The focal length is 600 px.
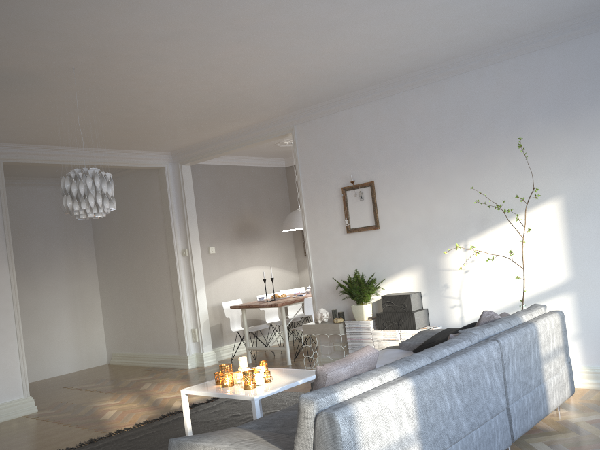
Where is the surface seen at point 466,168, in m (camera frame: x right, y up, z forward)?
(1.44, 0.48, 5.20)

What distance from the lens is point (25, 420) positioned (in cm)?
593

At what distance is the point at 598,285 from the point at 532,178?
961 millimetres

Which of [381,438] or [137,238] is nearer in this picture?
[381,438]

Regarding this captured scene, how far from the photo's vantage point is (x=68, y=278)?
28.8ft

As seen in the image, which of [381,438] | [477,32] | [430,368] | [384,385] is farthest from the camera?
[477,32]

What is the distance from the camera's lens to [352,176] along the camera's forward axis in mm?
6017

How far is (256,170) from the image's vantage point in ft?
29.7

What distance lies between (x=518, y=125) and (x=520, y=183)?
47cm

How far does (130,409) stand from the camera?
19.1 ft

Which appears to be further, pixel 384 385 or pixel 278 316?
pixel 278 316

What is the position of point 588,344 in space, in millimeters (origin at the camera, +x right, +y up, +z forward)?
(2232, -928, 4572)

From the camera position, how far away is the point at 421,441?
8.68 ft

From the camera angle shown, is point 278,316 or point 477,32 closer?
point 477,32

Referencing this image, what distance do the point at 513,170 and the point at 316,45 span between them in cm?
191

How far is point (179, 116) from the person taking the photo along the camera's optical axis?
19.8 feet

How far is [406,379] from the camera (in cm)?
267

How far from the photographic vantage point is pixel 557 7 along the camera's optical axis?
4.18 meters

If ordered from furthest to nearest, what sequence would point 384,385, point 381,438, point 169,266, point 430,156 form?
point 169,266
point 430,156
point 384,385
point 381,438

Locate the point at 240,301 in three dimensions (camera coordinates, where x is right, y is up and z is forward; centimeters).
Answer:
(-80, -104, 816)

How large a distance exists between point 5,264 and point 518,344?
5107 millimetres

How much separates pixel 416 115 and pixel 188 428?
10.9 ft

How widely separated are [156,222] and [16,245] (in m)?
2.00
